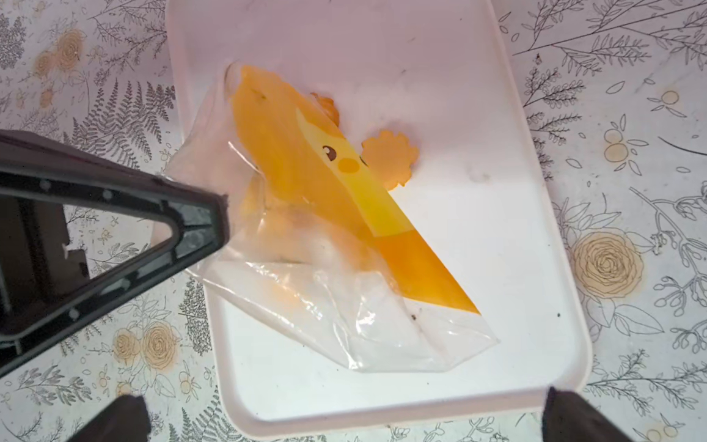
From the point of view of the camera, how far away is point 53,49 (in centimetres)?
44.1

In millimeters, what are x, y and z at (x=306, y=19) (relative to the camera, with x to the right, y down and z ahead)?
(-40, -160, 336)

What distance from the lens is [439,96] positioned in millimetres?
297

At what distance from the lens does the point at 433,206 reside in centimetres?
29.6

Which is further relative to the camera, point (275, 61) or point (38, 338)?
point (275, 61)

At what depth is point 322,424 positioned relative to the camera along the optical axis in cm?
32.3

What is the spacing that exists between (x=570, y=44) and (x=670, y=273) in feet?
0.48

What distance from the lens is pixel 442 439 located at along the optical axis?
0.29 m

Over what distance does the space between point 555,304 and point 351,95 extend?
19.9 cm

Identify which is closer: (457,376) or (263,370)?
(457,376)

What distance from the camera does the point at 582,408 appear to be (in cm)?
8.9

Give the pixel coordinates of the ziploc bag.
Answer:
(336, 240)

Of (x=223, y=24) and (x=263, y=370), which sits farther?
(x=223, y=24)

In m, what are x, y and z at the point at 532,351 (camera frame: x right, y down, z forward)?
(0.114, 0.076, 0.273)

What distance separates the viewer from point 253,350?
343 mm

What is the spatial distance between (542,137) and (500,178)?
37 mm

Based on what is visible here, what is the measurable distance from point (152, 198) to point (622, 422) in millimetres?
286

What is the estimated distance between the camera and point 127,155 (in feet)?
1.30
